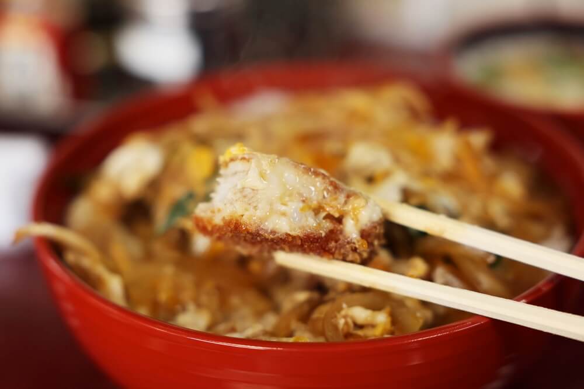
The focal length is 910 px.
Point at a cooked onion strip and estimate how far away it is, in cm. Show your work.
Location: (79, 256)
Edge pixels: (32, 223), (127, 302)
Size in the image = √((127 − 32)² + (302 − 223)²) = 124 px
Physical size ≈ 3.2 cm
Distance from the camera = focal length × physical size ÷ size in the image = 910 × 3.2 ÷ 124 = 23.5 cm
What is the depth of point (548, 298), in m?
0.21
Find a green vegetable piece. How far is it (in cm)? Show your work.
Location: (178, 211)
Edge pixels: (159, 233), (194, 193)
Size in the image = √((194 − 159)² + (233 − 193)²) = 53 px
Physical size ≈ 1.5 cm
Distance from the camera = focal length × physical size ÷ size in the image = 910 × 1.5 ÷ 53 = 25.8 cm
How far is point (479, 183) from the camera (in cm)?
26.5
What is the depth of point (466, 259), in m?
0.23
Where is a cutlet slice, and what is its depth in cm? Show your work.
Location: (288, 209)
Edge pixels: (213, 193), (381, 230)
Size in the image = √((381 − 213)² + (230 − 193)²) = 172 px
Physical size ≈ 3.8 cm
Distance from the camera = focal length × physical size ÷ size in the image = 910 × 3.8 ÷ 172 = 20.1 cm
